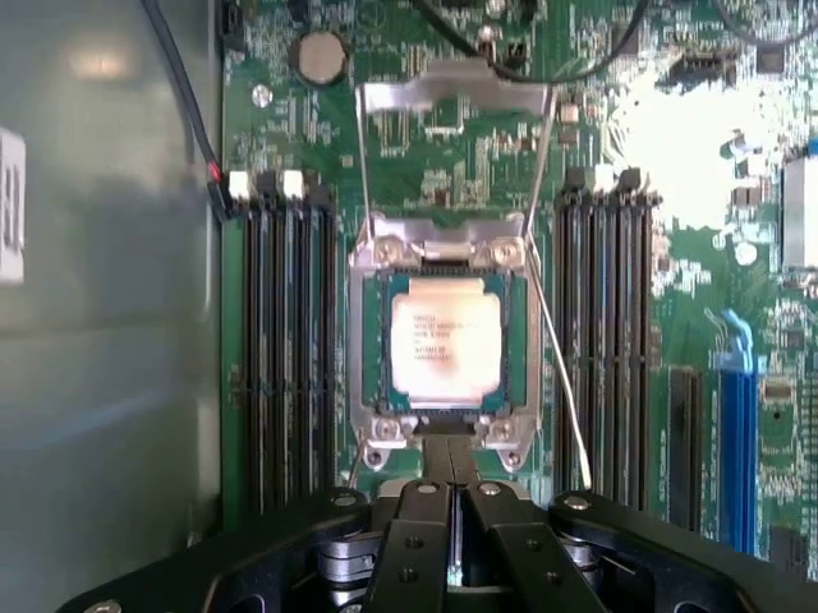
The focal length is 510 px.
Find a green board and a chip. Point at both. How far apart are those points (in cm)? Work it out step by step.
Green board: at (679, 321), depth ≈ 20.2 cm
Chip: at (445, 348), depth ≈ 19.4 cm
Offset in the image plane ≈ 9.6 cm
Depth offset = 20.2 − 19.4 = 0.8 cm
Straight-line distance = √(offset in the image plane² + depth offset²) = √(9.6² + 0.8²) = 9.6 cm
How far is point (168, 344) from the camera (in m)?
0.168
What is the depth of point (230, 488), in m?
0.206
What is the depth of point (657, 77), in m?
0.200
